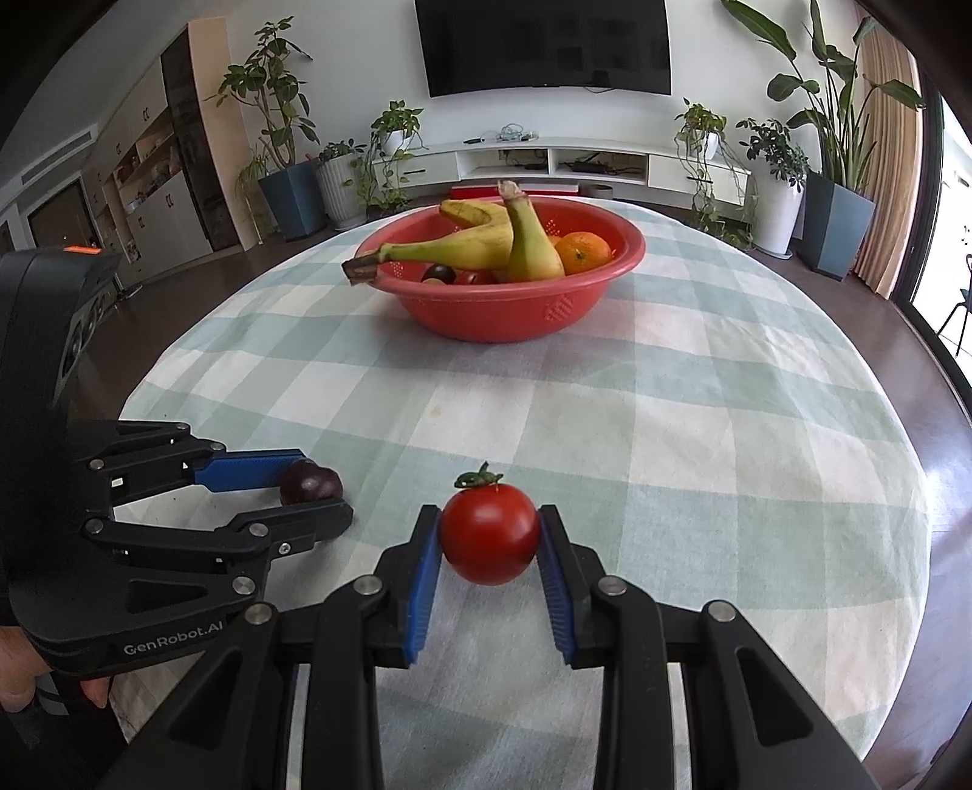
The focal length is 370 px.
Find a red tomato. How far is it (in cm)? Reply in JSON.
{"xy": [487, 525], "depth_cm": 10.2}
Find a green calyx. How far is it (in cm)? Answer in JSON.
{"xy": [480, 478], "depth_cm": 11.4}
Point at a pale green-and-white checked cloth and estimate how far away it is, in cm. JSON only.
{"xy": [706, 434], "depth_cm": 16.3}
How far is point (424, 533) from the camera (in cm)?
10.2
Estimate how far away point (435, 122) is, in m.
1.67
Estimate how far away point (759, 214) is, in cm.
129.6
